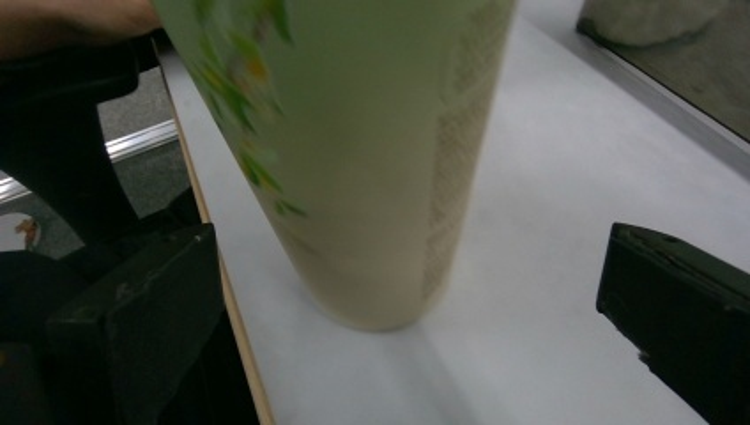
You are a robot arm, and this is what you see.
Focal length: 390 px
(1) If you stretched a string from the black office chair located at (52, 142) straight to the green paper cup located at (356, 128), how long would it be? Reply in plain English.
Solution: Straight-line distance, the black office chair located at (52, 142) to the green paper cup located at (356, 128): 16.0 inches.
